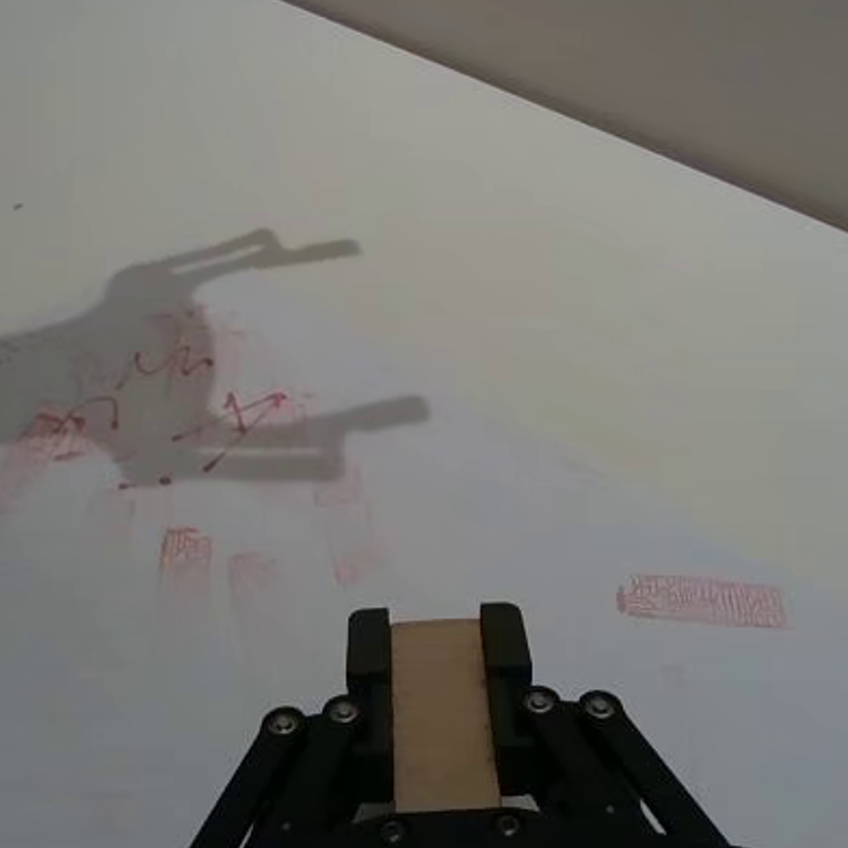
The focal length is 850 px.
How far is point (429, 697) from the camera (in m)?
0.15
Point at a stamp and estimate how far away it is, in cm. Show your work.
Pixel: (442, 719)
Endpoints: (394, 717), (487, 712)
Size in pixels = sqrt((487 - 394)**2 + (717 - 712)**2) = 93 px
Physical size ~ 1.6 cm
Depth = focal length * physical size / size in pixels = 850 * 1.6 / 93 = 14.6 cm
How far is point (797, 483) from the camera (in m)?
0.22
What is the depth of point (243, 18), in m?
0.40
